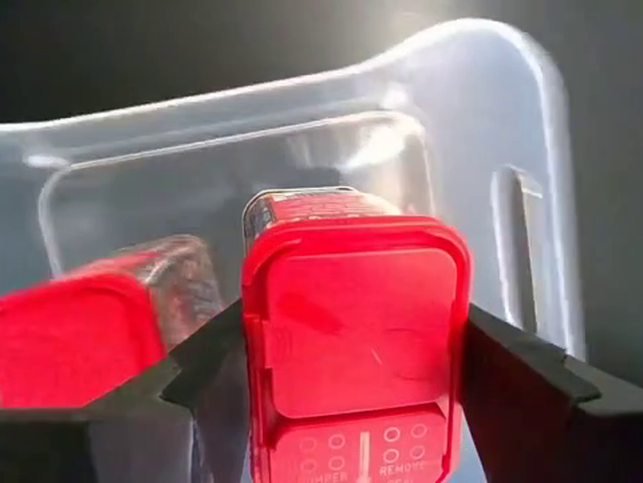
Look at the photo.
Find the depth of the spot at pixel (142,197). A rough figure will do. The depth is 20 centimetres.
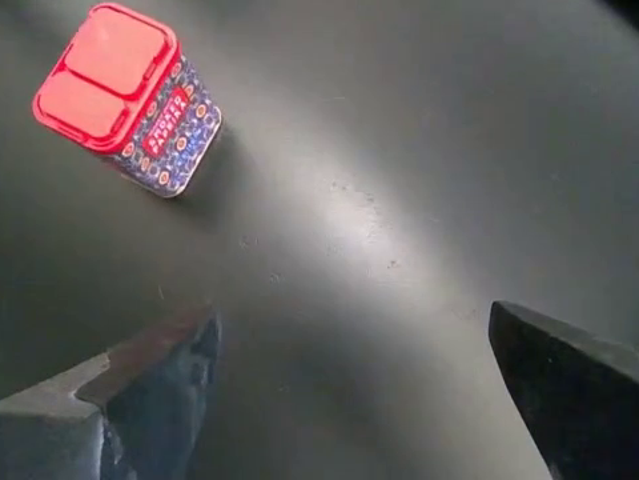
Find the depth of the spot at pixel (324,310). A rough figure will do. The depth is 25 centimetres.
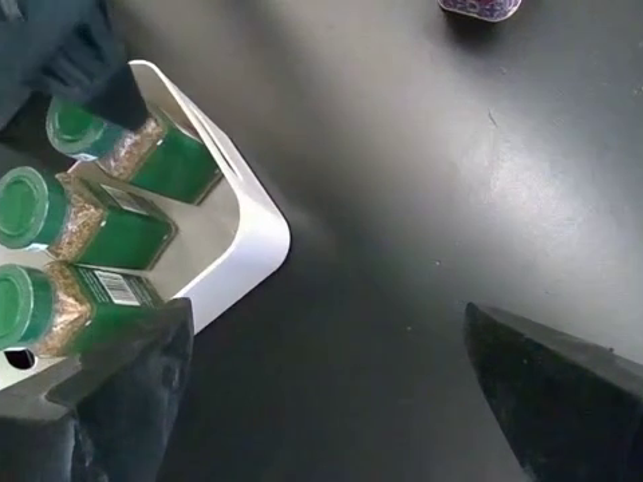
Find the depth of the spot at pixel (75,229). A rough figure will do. The depth is 23 centimetres.
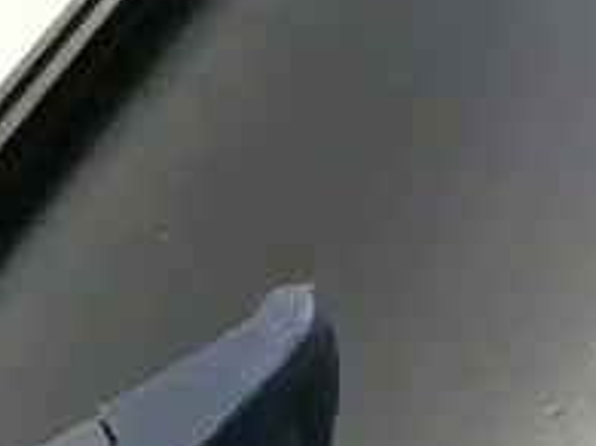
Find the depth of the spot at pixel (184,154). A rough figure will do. The depth is 35 centimetres.
